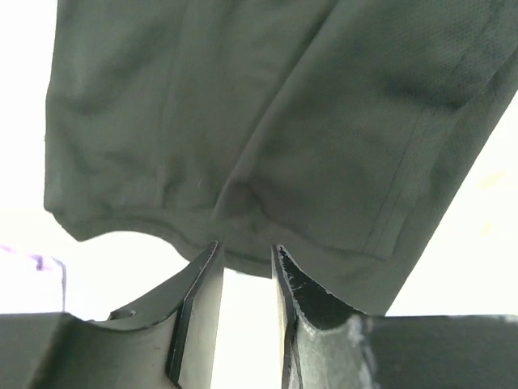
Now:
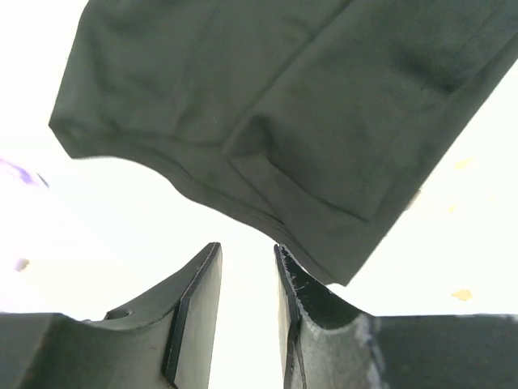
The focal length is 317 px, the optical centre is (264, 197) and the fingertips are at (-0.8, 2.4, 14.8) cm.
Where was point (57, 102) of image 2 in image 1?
[45, 192]
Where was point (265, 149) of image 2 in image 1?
[259, 203]
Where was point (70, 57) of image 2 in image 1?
[46, 149]
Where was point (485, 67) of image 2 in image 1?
[496, 74]
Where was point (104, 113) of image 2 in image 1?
[92, 195]
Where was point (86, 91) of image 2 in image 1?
[69, 178]
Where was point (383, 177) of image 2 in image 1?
[393, 212]
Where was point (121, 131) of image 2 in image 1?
[112, 209]
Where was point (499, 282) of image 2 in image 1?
out of view
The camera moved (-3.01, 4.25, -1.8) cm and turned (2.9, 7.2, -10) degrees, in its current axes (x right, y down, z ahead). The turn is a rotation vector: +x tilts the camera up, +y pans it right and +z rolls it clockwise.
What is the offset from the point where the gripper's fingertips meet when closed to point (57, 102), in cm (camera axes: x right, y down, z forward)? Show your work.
In image 1: (45, 192)
Lens distortion: small
With the camera's turn undone = (45, 192) rotated by (-2.9, -7.2, 10) degrees = (-16, 163)
Disparity in x = -16 − 57 = -73 px
Pixels from centre = -16 − 264 = -280 px
Depth = (focal length × move right − pixels from centre × move ahead) / disparity = (317 × (-3.01) − (-280) × (-1.8)) / (-73) = (-954.17 − 504) / (-73) = -1458.17 / (-73) = 20.0 cm
Right of the camera ≈ -13.3 cm
Down from the camera ≈ -6.1 cm
From the fingertips = (right, down, depth) − fingertips = (-13.3, -6.1, 20.0) − (-0.8, 2.4, 14.8) = (-12.5, -8.5, 5.2) cm
Would the fingertips close on that exact spot? no
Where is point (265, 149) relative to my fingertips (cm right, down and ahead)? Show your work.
In image 1: (259, 203)
Lens distortion: small
With the camera's turn undone = (259, 203) rotated by (-2.9, -7.2, 10) degrees = (217, 215)
Disparity in y = 215 − 149 = 66 px
Pixels from centre = 215 − 197 = 18 px
Depth = (focal length × move down − pixels from centre × move ahead) / disparity = (317 × 4.25 − 18 × (-1.8)) / 66 = (1347.25 − (-32.4)) / 66 = 1379.65 / 66 = 20.9 cm
Right of the camera = (x − centre x) × depth / focal length = (265 − 264) × 20.9 / 317 = 0.1 cm
Down from the camera = (y − centre y) × depth / focal length = (149 − 197) × 20.9 / 317 = -3.2 cm
From the fingertips = (right, down, depth) − fingertips = (0.1, -3.2, 20.9) − (-0.8, 2.4, 14.8) = (0.9, -5.6, 6.1) cm
Would the fingertips close on that exact spot? no
